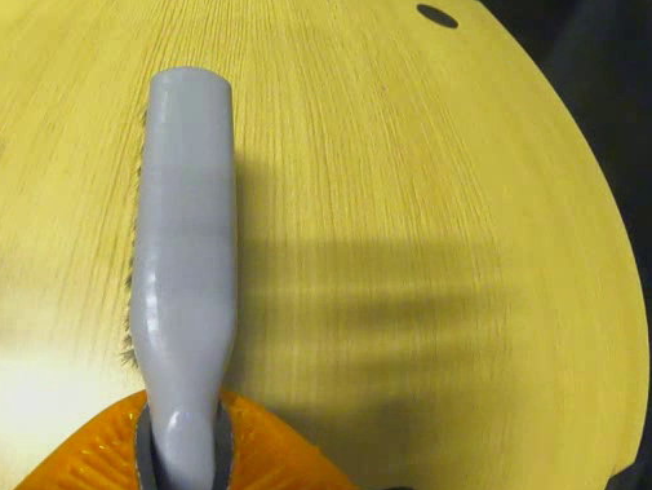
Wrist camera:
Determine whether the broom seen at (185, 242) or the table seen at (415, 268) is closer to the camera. the broom
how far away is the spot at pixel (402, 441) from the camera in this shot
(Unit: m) approximately 0.181 metres
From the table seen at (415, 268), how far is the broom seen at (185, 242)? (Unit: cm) approximately 14.2 centimetres
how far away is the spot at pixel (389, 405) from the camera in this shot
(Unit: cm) approximately 18.6 centimetres
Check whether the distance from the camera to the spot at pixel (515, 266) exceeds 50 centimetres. no
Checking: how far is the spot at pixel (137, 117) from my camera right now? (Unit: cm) approximately 21.3 centimetres
